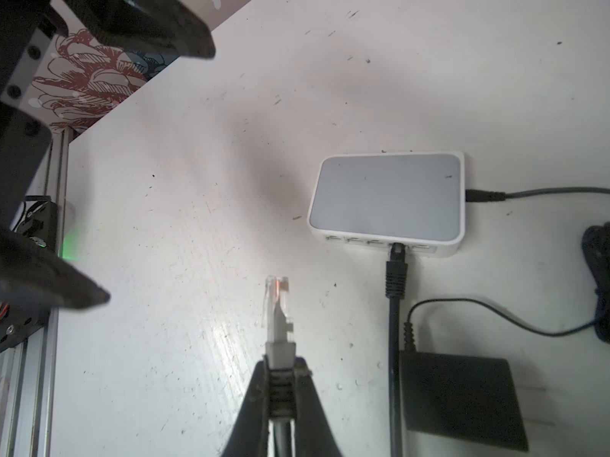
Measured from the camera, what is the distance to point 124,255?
0.917 ft

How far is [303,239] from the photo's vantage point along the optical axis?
222 millimetres

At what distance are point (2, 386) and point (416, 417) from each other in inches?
15.76

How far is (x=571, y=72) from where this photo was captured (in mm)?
219

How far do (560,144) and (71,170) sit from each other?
620 mm

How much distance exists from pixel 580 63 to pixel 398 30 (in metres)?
0.16

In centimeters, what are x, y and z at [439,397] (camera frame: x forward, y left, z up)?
(13.6, -6.6, -7.9)

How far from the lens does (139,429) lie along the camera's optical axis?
0.632 ft

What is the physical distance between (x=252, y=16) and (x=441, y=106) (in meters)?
0.38

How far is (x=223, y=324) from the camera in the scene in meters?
0.21

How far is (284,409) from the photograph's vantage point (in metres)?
0.08

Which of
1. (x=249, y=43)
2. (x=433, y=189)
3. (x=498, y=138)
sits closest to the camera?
(x=433, y=189)

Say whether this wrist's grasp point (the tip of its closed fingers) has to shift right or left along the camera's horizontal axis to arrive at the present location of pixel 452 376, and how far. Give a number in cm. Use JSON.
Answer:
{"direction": "right", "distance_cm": 8.4}

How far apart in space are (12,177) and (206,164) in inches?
8.18

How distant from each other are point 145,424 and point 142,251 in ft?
0.51

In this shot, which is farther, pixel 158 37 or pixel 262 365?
pixel 158 37

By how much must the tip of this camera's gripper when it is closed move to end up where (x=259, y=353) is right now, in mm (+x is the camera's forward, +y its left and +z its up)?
(98, 25, -39)

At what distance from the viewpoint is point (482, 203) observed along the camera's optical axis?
195 millimetres

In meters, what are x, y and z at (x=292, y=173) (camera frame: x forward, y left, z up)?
(0.257, 0.014, 0.052)

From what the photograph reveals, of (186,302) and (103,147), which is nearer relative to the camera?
(186,302)

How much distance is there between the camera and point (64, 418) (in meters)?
0.21

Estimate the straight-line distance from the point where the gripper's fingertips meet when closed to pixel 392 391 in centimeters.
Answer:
9.2

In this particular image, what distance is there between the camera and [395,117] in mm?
250

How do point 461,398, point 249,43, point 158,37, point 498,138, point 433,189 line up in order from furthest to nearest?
1. point 249,43
2. point 498,138
3. point 433,189
4. point 461,398
5. point 158,37

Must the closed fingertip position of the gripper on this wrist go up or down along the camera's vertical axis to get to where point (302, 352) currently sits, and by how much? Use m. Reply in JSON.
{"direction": "down", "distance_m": 0.034}

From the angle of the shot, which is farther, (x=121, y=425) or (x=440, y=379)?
(x=121, y=425)

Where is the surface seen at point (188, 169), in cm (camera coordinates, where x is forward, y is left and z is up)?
(30.9, 14.8, 6.9)
